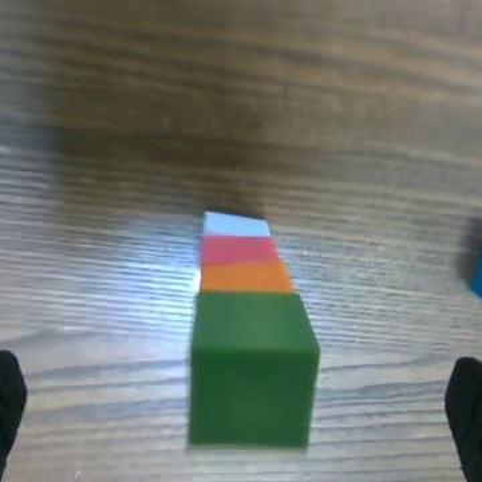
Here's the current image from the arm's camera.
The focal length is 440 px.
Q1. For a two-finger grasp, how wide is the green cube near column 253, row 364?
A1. That'd be about 2.4 centimetres.

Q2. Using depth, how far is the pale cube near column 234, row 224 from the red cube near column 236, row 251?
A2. It comes to 3.1 centimetres.

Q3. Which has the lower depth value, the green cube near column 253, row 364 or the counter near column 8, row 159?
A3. The green cube, I think.

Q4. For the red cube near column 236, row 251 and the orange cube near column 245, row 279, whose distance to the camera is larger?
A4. The red cube is deeper.

